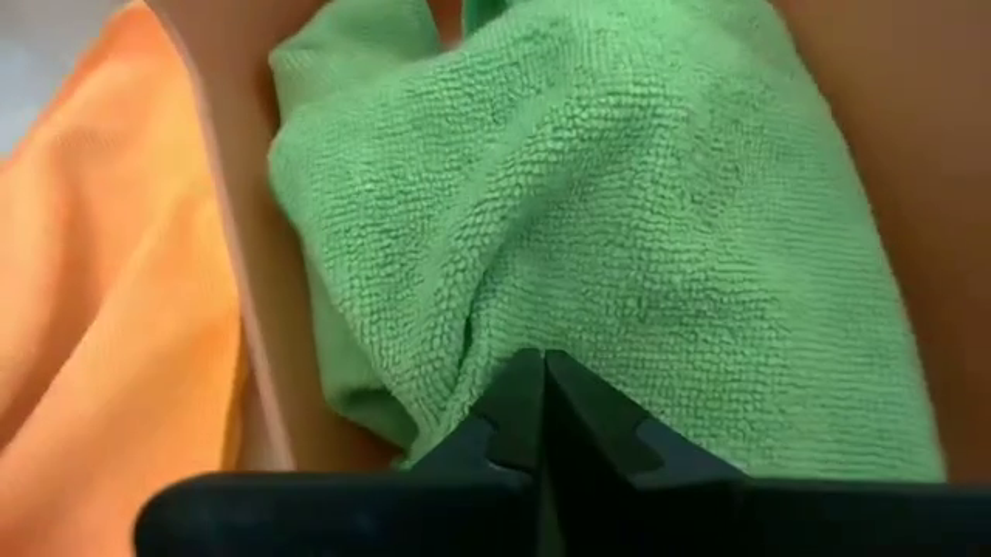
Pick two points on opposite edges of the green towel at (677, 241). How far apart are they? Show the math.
Real span ≈ 14.3 cm
Opposite edges: (302, 241), (880, 241)
Span in the image = 880 - 302 = 578 px
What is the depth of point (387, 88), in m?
0.120
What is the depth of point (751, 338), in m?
0.109
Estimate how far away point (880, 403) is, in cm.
11.2
